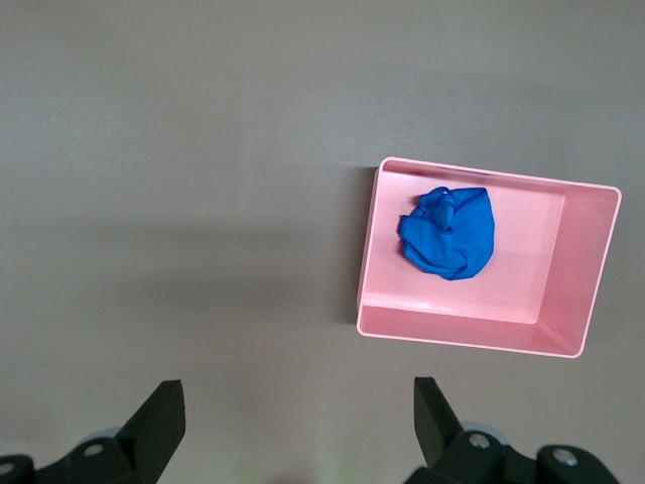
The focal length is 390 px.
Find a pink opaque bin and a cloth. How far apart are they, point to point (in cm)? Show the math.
Pink opaque bin: at (529, 301), depth: about 63.6 cm
Cloth: at (446, 234), depth: about 55.1 cm
Gap in the image plane: about 19.6 cm
Depth gap = 63.6 - 55.1 = 8.5 cm
Total distance = sqrt(gap in the image plane^2 + depth gap^2) = sqrt(19.6^2 + 8.5^2) = 21.4 cm
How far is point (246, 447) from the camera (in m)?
0.677
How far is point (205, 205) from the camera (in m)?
0.601
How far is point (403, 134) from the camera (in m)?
0.588
